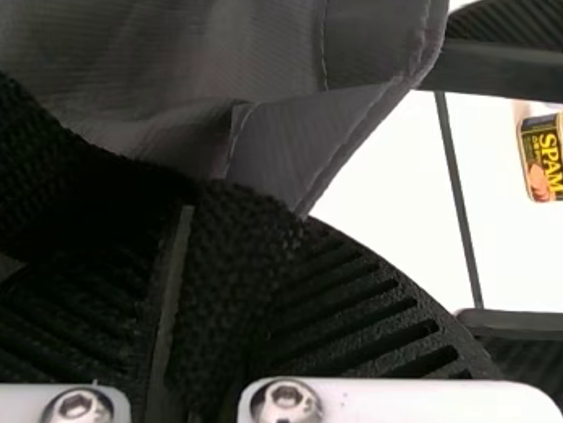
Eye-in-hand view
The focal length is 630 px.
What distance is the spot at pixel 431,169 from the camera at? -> Approximately 57.2 centimeters.
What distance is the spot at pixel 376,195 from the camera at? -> Approximately 51.8 centimeters.
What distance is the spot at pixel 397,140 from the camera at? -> Approximately 54.2 centimeters.
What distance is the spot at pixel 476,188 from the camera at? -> Approximately 62.0 centimeters.
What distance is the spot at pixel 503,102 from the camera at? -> Approximately 67.2 centimeters.
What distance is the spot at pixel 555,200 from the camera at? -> Approximately 67.8 centimeters.
